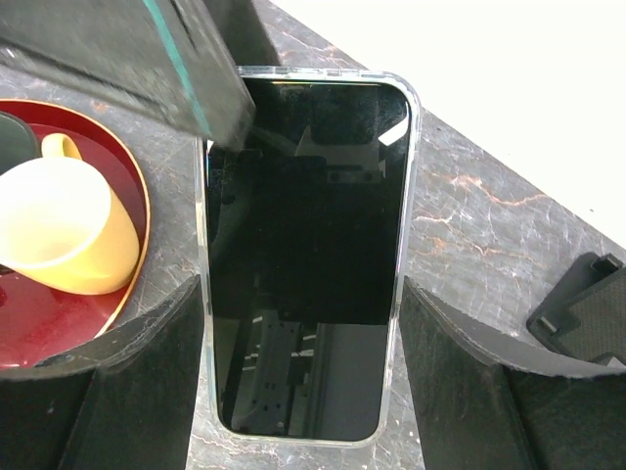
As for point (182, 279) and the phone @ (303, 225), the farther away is point (182, 279).
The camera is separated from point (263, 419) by 16 cm.
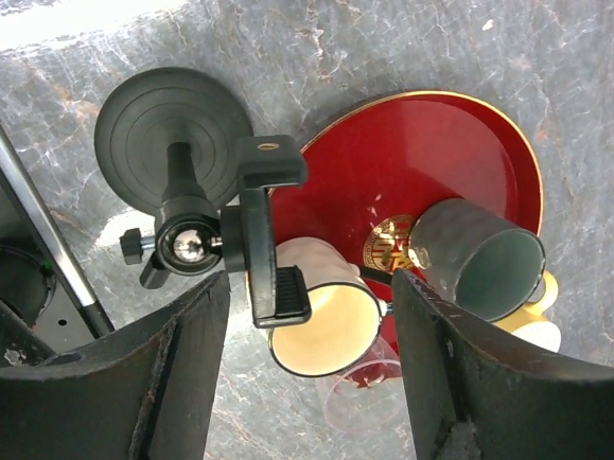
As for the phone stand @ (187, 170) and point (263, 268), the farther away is the phone stand @ (187, 170).
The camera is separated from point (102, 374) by 7 cm.
